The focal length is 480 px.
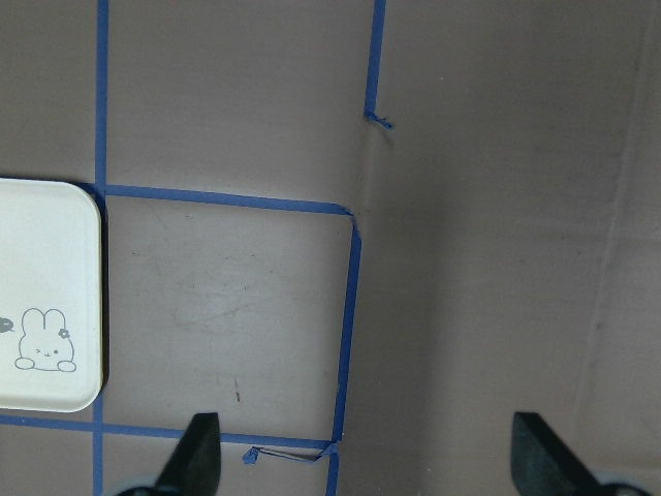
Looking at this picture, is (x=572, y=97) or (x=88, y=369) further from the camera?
(x=88, y=369)

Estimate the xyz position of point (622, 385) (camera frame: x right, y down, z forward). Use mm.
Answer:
(289, 136, 478)

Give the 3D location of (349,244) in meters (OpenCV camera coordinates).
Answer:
(0.016, -0.005, 0.451)

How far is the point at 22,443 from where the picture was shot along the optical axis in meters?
0.48

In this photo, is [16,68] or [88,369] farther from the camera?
[88,369]

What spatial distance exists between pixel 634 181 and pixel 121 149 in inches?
18.62

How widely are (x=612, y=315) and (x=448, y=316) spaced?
16.0cm

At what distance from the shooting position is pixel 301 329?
0.47m

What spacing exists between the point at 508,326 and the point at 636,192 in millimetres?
171

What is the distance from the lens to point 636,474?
495 millimetres

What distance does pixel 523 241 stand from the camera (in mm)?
452

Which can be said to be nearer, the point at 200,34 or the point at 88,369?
the point at 200,34

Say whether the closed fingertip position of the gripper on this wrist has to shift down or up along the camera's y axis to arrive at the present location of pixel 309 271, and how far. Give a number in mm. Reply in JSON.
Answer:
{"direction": "up", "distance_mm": 37}

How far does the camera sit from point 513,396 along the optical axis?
47.8cm

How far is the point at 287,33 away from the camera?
0.42 meters

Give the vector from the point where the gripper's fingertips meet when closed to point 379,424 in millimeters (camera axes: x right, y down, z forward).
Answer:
(34, 118, 321)

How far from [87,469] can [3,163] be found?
0.31m

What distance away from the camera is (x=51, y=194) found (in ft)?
1.44

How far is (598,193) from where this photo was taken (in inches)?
17.52

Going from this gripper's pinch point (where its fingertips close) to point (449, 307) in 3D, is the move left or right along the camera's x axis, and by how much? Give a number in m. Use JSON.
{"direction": "right", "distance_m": 0.100}

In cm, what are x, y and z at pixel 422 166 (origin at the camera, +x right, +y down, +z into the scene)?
(8.2, -7.6, 43.9)

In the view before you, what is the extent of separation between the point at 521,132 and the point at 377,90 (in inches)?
5.36

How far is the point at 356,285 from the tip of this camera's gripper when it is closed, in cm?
29.9

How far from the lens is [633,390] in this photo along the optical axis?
479mm

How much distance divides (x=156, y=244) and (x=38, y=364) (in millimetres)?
170
